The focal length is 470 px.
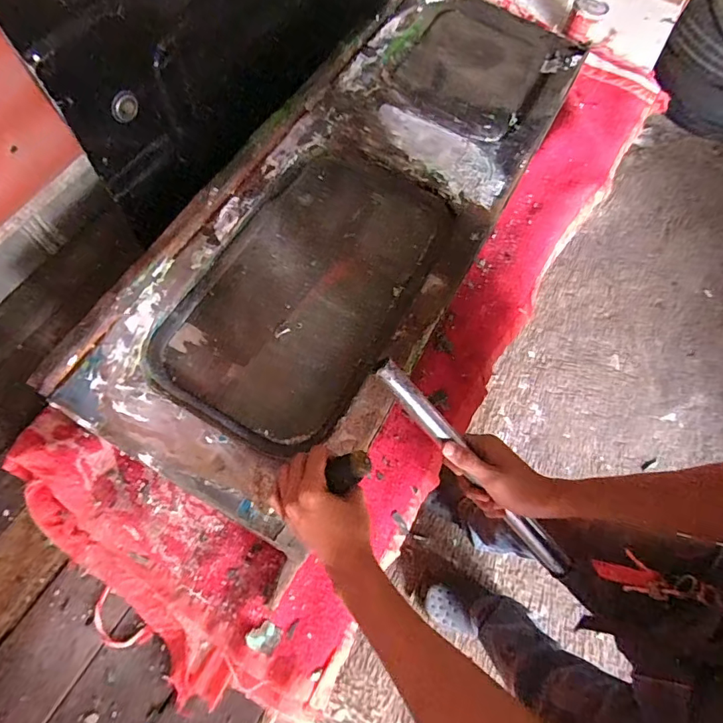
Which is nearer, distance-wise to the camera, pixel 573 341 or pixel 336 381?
pixel 336 381

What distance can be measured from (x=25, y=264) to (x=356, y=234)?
485 millimetres

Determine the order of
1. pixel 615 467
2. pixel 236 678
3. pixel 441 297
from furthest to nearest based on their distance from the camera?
pixel 615 467 → pixel 441 297 → pixel 236 678

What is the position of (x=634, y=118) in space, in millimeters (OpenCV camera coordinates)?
(537, -478, 871)

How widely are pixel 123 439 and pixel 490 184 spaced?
622 millimetres

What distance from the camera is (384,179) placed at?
70.9 centimetres

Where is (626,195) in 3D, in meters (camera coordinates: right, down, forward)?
(0.970, -0.609, 1.642)

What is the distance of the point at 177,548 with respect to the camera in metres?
0.58

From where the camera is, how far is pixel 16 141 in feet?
1.74

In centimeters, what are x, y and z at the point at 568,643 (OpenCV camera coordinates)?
(50.0, 67.4, 115.6)

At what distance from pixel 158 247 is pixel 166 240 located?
0.050ft

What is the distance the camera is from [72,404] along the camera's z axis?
1.831ft

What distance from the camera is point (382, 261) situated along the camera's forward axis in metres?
0.68

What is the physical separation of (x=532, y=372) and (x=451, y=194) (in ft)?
2.81

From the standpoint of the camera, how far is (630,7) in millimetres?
981

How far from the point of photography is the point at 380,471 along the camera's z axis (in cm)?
63.0

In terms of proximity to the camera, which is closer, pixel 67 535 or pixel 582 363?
pixel 67 535

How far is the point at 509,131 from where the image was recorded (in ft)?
2.47

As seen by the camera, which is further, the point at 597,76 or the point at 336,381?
the point at 597,76

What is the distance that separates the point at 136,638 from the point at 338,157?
27.22 inches

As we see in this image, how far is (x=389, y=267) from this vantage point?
68.1 cm

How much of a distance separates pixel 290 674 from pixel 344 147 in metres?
0.71

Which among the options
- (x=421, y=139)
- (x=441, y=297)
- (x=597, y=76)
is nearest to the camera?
(x=441, y=297)
